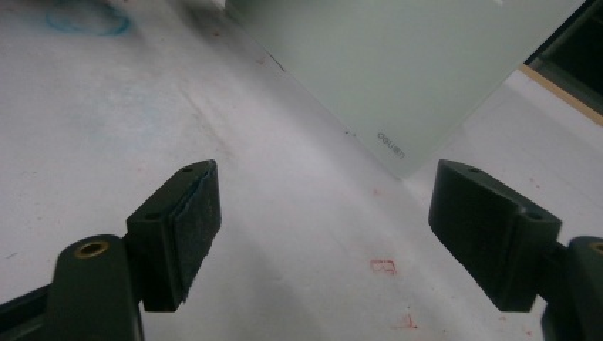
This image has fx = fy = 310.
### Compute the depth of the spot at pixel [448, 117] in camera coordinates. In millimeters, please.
172 mm

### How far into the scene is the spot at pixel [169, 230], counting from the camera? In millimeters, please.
66 mm

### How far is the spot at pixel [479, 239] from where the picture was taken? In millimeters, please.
81 mm

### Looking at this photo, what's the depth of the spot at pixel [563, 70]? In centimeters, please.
131 cm

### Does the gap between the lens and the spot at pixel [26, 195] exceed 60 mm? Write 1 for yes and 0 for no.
1

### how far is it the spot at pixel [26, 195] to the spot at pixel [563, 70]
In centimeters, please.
177 cm

